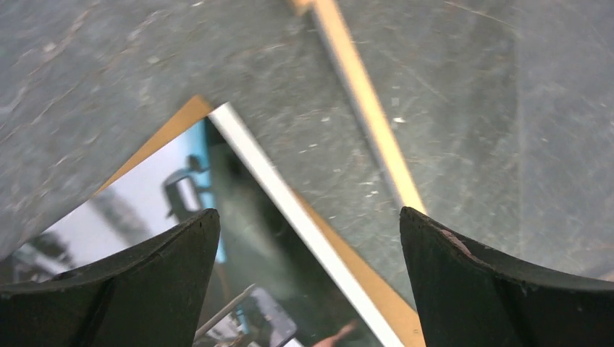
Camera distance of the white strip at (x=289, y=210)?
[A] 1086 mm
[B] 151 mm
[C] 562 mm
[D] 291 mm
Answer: [D] 291 mm
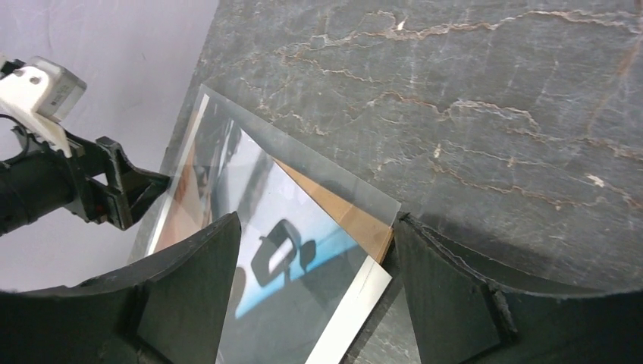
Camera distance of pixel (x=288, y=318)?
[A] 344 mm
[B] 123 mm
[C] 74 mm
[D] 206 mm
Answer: [D] 206 mm
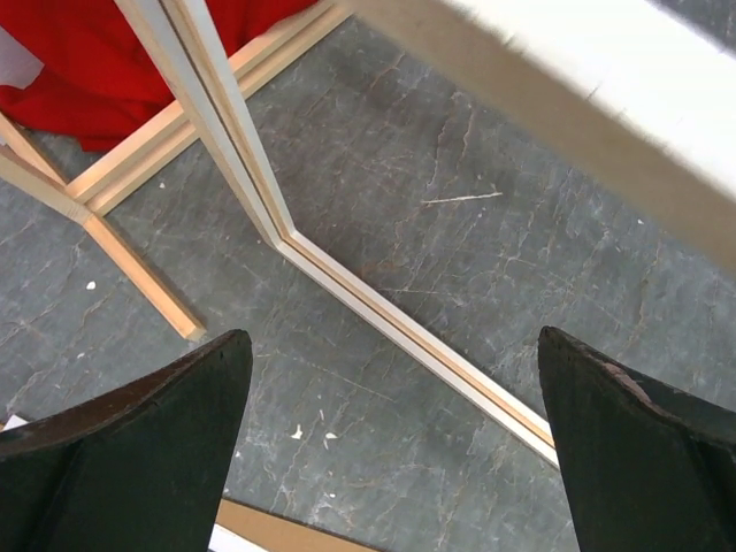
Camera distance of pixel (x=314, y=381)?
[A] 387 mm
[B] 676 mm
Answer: [A] 387 mm
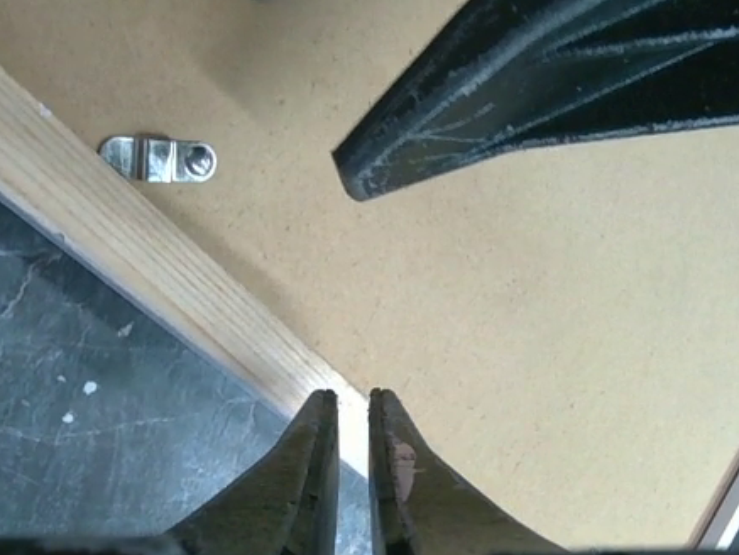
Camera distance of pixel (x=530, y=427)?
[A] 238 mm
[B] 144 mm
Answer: [A] 238 mm
